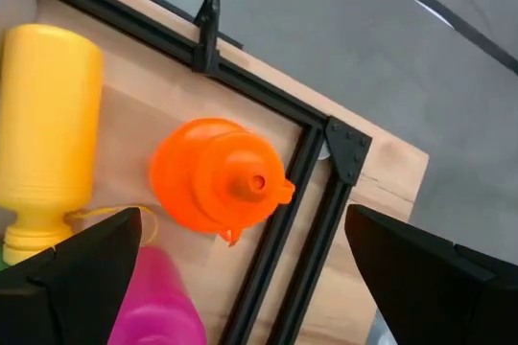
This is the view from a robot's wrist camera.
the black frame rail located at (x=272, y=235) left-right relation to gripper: right
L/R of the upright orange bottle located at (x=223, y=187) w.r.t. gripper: left
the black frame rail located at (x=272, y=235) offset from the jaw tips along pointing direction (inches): 7
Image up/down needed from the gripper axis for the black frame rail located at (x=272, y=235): down
